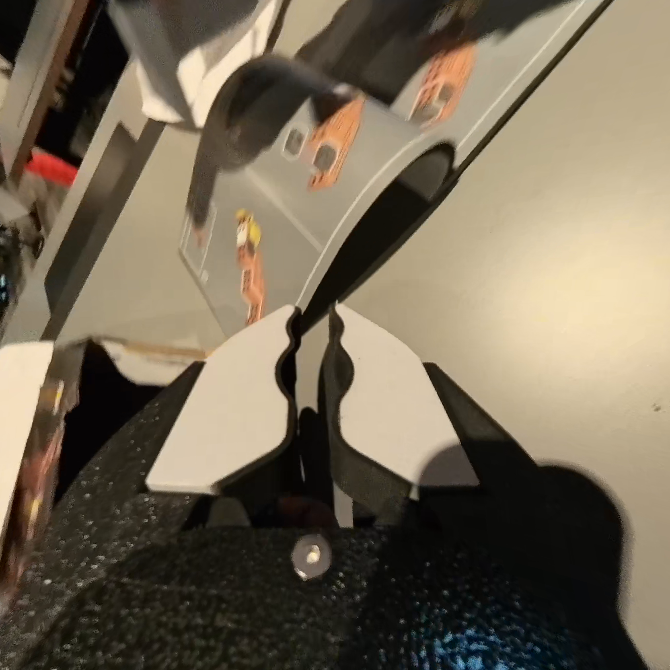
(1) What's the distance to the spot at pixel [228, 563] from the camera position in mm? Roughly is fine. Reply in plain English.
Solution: The spot at pixel [228, 563] is at a depth of 47mm.
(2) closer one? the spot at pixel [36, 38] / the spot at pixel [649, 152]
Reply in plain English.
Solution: Between the spot at pixel [36, 38] and the spot at pixel [649, 152], the one closer to the camera is the spot at pixel [649, 152].
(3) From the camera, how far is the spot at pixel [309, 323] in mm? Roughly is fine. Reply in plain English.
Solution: The z-distance from the camera to the spot at pixel [309, 323] is 185mm.
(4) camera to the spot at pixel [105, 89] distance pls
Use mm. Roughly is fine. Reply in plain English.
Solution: The z-distance from the camera to the spot at pixel [105, 89] is 1499mm.
